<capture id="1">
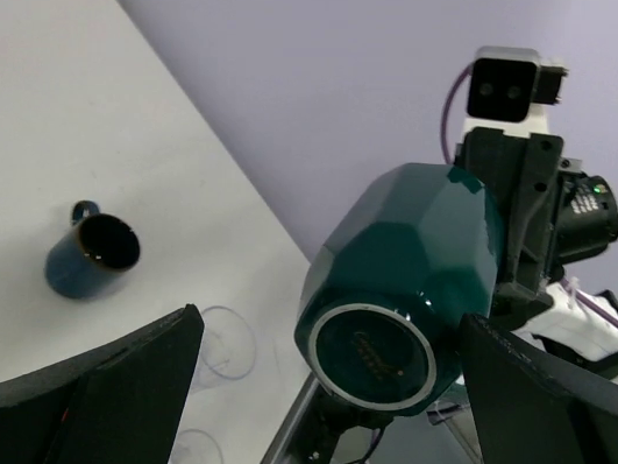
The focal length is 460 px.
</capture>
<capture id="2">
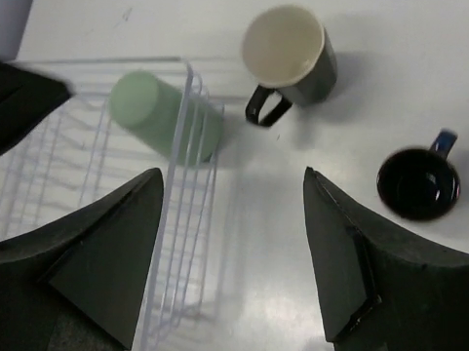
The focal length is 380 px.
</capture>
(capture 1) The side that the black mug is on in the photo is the left.
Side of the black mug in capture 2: right.
